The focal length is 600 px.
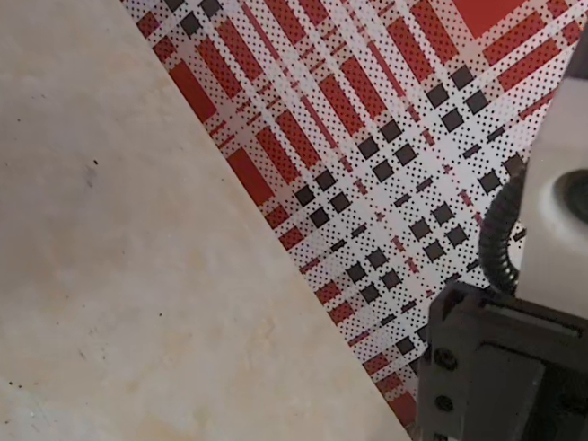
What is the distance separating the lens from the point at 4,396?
39.7 centimetres

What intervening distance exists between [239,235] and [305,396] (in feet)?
0.565

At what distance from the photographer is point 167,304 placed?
53.5cm

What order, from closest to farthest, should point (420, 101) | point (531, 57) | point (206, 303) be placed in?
point (206, 303) → point (531, 57) → point (420, 101)

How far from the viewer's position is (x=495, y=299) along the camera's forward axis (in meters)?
0.177

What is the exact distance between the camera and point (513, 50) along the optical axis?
643mm

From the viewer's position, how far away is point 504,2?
638 millimetres

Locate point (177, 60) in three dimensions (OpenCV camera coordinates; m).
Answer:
(-0.126, -0.175, 0.803)

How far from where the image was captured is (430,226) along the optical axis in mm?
720

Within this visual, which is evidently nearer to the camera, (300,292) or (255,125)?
(300,292)

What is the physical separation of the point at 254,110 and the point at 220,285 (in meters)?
0.256

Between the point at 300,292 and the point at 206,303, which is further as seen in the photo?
the point at 300,292

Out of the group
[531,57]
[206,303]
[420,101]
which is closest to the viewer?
[206,303]

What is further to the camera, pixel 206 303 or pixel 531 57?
pixel 531 57

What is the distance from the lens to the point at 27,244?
0.470 meters

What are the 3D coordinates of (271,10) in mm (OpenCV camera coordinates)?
(-15, -222, 743)

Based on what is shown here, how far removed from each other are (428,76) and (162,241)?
0.333 metres

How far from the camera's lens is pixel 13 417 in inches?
15.49

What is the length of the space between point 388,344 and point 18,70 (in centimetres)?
47.0

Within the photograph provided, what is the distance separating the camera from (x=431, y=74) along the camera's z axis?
68.5cm

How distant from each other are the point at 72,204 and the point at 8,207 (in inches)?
2.02

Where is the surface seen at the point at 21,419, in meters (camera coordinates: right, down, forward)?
(-0.150, 0.110, 0.396)

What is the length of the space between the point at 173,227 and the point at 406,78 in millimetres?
300
